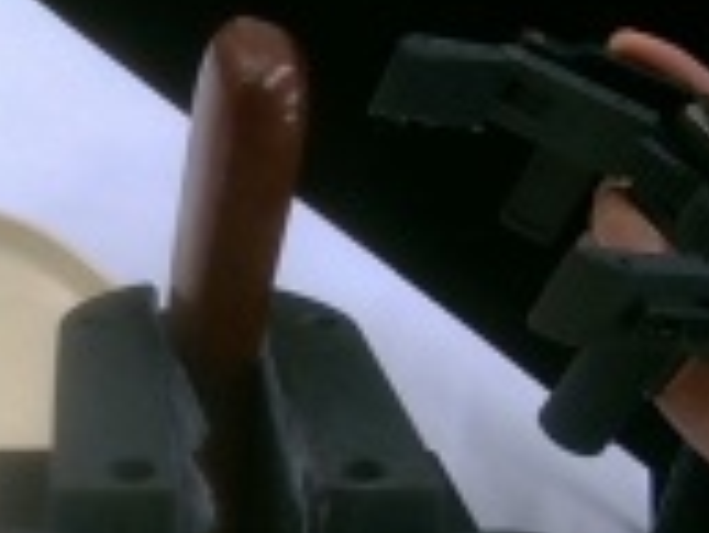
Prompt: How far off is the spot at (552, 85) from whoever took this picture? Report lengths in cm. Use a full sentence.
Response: The spot at (552, 85) appears at a camera distance of 36.5 centimeters.

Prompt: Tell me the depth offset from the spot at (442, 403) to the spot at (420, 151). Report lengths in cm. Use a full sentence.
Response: In this image, the spot at (420, 151) is behind the spot at (442, 403) by roughly 77.0 centimeters.

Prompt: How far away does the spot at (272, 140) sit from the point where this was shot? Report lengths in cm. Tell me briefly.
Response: The spot at (272, 140) sits 8.9 centimeters from the camera.

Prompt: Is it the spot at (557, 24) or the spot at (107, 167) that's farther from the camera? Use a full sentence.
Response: Between the spot at (557, 24) and the spot at (107, 167), the more distant from the lens is the spot at (557, 24).

